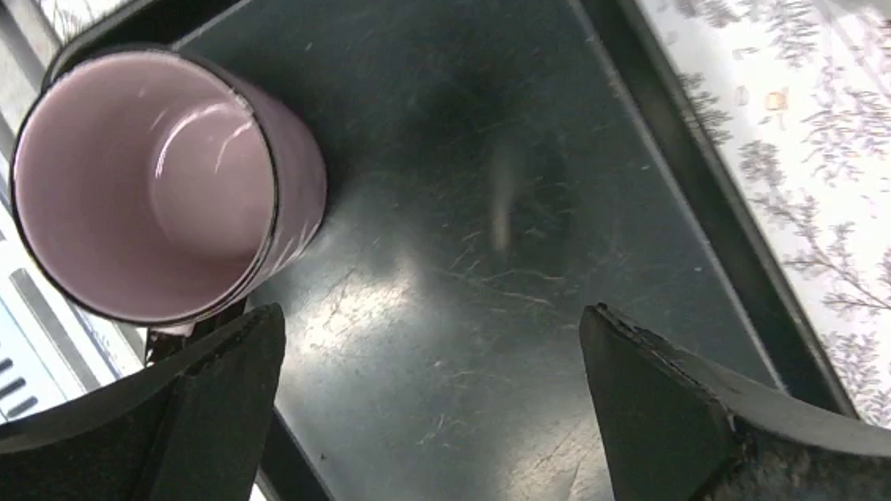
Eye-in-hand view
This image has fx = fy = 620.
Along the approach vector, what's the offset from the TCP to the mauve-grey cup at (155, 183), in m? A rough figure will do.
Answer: 0.11
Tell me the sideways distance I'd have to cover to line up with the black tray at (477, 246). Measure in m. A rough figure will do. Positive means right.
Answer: 0.02
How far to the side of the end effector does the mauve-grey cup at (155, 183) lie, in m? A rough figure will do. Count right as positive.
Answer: -0.12
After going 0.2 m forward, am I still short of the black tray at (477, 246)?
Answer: No.
